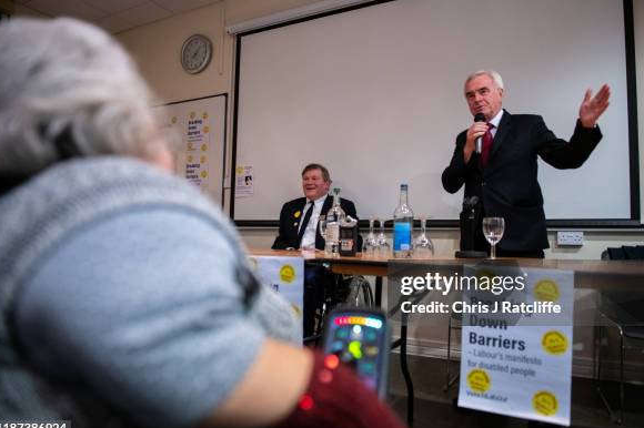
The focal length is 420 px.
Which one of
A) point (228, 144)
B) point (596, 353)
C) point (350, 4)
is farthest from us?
point (228, 144)

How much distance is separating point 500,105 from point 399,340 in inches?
49.0

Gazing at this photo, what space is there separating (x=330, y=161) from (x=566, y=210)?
1628mm

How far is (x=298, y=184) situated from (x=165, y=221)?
3.11 metres

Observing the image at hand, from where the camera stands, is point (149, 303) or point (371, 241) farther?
point (371, 241)

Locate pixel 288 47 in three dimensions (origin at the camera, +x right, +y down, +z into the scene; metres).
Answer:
(-0.28, -1.38, 3.48)

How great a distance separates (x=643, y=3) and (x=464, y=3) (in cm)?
99

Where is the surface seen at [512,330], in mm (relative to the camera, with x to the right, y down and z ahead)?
(539, 332, 1184)

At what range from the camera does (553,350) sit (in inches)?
44.5

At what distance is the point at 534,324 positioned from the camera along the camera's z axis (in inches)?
45.3

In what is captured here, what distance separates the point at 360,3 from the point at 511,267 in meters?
2.61

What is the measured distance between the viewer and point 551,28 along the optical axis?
2533 mm

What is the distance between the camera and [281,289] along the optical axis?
1547 millimetres

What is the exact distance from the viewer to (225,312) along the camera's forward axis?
300 mm

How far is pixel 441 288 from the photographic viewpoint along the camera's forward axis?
146 centimetres

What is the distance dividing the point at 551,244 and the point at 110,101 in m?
2.66

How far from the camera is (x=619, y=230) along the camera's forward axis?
7.62ft

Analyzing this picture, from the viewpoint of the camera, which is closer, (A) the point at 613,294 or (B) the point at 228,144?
(A) the point at 613,294

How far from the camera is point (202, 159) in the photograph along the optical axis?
3.91 metres

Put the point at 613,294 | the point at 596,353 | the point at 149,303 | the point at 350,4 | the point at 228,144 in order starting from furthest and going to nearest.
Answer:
1. the point at 228,144
2. the point at 350,4
3. the point at 596,353
4. the point at 613,294
5. the point at 149,303

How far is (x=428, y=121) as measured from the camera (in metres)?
2.87

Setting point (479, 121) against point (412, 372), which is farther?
point (412, 372)

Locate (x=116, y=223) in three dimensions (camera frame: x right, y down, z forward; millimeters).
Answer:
(-141, 6, 290)
